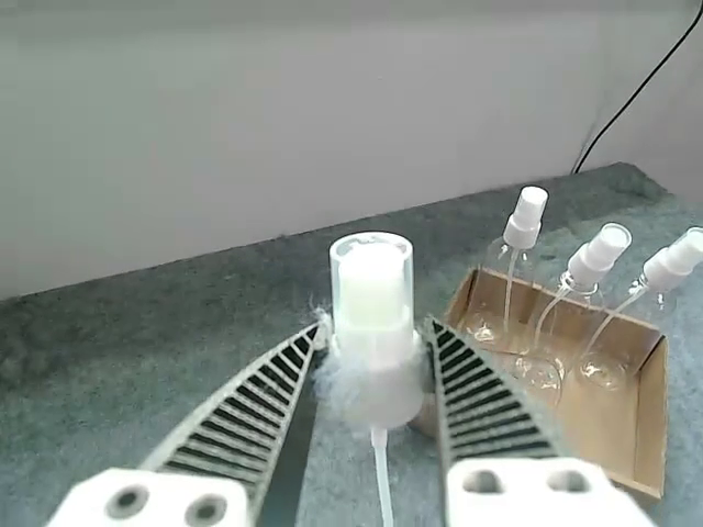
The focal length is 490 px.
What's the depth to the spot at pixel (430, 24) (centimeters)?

About 45.1 centimeters.

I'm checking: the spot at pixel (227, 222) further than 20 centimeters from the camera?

Yes.

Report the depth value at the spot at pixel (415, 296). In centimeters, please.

About 48.0 centimeters.

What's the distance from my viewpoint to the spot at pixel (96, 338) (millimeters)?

About 417 millimeters.

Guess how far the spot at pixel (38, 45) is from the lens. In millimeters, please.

About 336 millimeters.

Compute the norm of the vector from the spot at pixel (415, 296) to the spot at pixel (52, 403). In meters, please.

About 0.312 meters.

